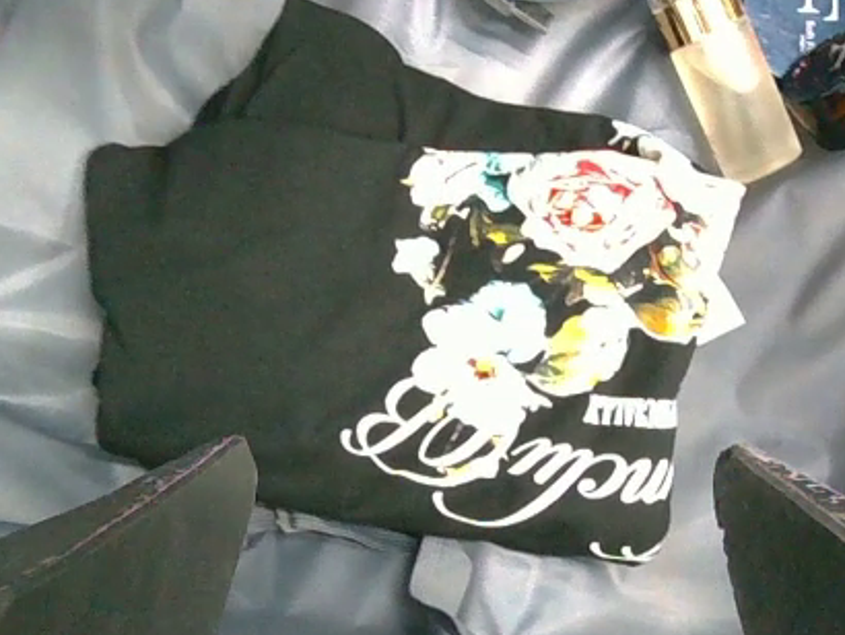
Query: If the blue lid were knocked straight sideways toward the closer of the photo's left and right edges, which edge would it head for, right or left?
Result: right
Query: Would the claim that the blue lid is larger than the black garment at (x=328, y=289) be incorrect for the real objects?
Result: yes
Query: Which would need the smaller protective sleeve, the black garment at (x=328, y=289) or the blue lid?
Result: the blue lid
